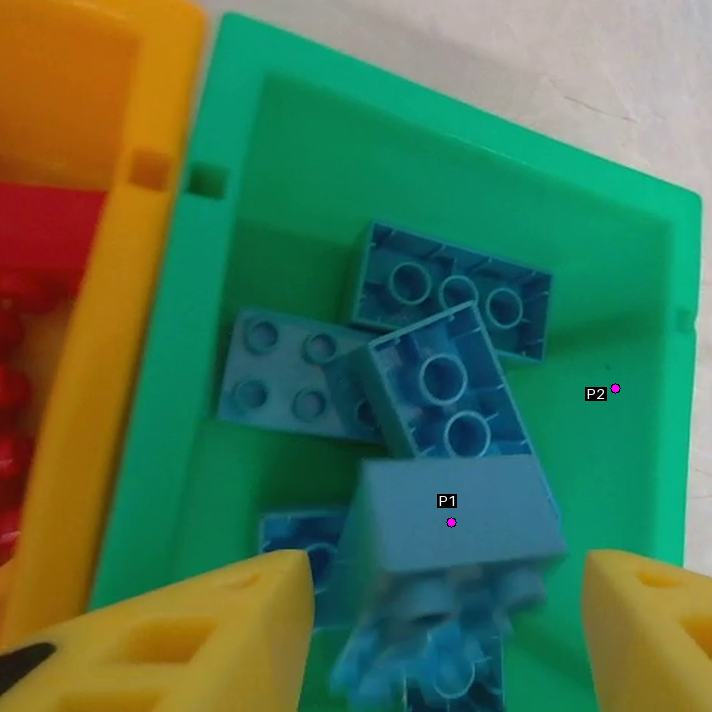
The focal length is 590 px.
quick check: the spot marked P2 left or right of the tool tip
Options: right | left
right
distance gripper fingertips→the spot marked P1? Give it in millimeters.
9 millimetres
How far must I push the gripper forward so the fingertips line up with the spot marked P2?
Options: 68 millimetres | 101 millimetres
68 millimetres
